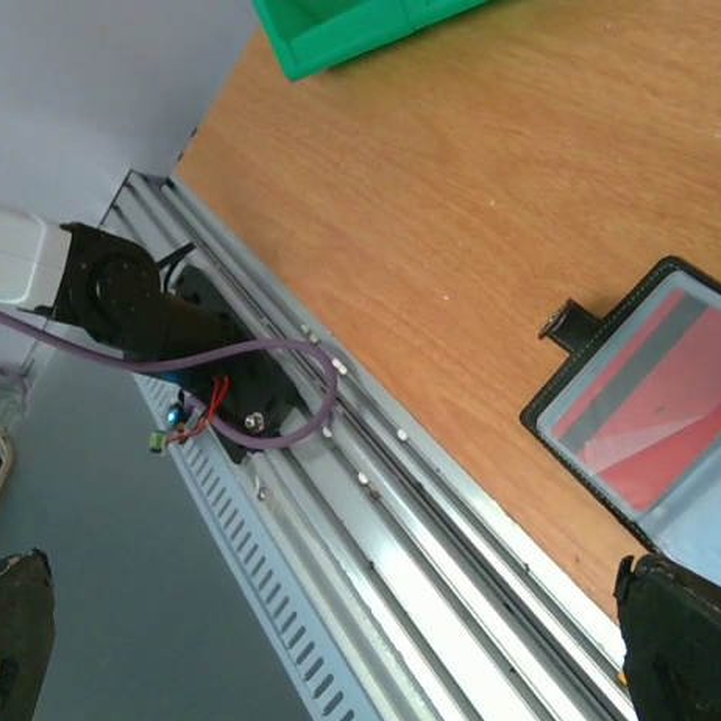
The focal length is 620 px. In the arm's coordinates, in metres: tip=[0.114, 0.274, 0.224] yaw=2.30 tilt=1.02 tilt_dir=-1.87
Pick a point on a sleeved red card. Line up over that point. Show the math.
Sleeved red card: at (693, 367)
Spot straight below the gripper: (679, 598)
Offset right in the image: about 0.025 m
Offset up in the image: about 0.091 m
Image right, in the arm's axes = (cos(yaw), sin(yaw)) = (cos(2.30), sin(2.30)) = (-0.666, 0.746)
Image up, in the arm's axes = (-sin(yaw), cos(yaw)) = (-0.746, -0.666)
Move = offset right * image right + offset up * image up = 0.025 * (-0.666, 0.746) + 0.091 * (-0.746, -0.666) = (-0.085, -0.042) m
Target = tip + move = (0.114, 0.274) + (-0.085, -0.042) = (0.029, 0.232) m
Distance to move = sqrt((-0.085)^2 + (-0.042)^2) = 0.095 m
Lined up before the move (within 0.02 m)? 0.095 >= 0.02, so no
